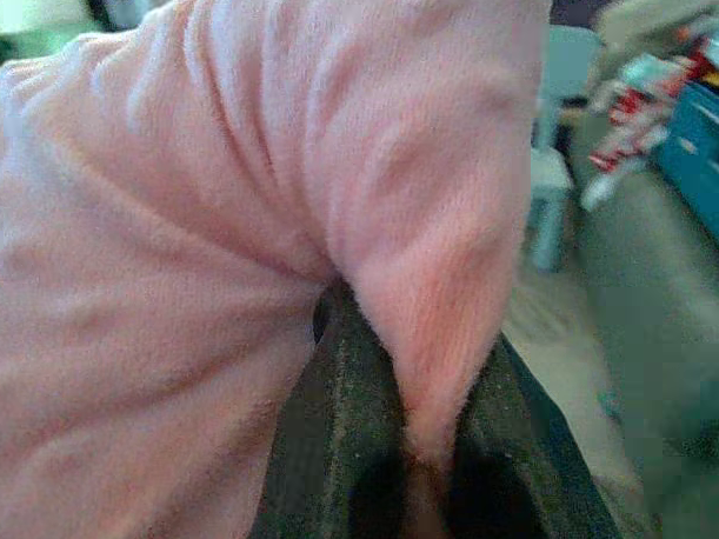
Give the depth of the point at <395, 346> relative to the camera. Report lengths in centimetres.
6.4
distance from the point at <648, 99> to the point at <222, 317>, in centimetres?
128.8
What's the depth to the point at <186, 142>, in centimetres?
9.9
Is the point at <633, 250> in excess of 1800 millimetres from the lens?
No.
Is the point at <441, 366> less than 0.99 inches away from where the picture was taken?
No.
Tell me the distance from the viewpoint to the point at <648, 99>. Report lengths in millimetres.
1098
